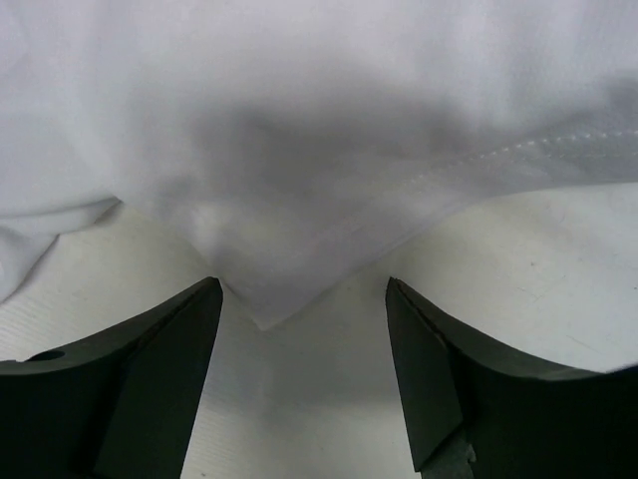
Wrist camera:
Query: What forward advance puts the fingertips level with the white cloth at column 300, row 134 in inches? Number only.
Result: 1.1
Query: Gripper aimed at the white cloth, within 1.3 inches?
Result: nope
